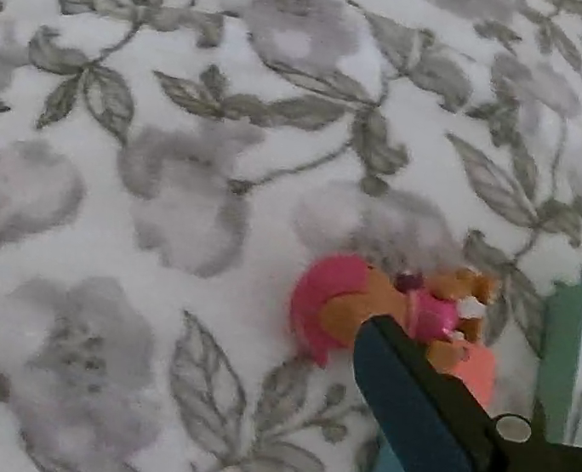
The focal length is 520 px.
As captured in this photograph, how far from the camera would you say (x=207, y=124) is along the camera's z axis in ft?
0.706

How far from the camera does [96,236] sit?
18.9cm

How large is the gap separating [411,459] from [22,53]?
212 millimetres

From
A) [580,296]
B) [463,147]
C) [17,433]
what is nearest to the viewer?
[17,433]

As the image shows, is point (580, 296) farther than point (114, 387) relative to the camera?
Yes

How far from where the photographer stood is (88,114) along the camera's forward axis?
0.662ft

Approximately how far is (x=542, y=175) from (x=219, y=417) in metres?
0.204

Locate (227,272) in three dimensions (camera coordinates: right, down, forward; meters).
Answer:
(-0.024, 0.014, 0.199)

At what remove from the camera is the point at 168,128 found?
210 millimetres

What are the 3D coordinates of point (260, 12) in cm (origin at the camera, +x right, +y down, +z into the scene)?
(-1.1, -10.7, 23.7)

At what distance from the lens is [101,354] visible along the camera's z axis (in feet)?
0.581

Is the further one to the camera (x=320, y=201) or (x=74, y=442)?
(x=320, y=201)

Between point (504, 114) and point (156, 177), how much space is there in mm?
181

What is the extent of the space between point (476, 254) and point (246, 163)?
0.114 m

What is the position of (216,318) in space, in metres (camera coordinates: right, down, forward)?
(-0.027, 0.031, 0.193)

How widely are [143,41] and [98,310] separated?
0.122m

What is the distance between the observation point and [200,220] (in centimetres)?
20.2

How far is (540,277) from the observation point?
0.792 feet

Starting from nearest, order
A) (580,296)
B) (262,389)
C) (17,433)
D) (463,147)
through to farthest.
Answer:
(17,433) → (262,389) → (580,296) → (463,147)

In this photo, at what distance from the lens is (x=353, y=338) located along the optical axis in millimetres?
168

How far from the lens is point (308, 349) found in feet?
0.602

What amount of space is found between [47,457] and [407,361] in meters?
0.132

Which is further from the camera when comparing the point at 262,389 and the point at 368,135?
the point at 368,135
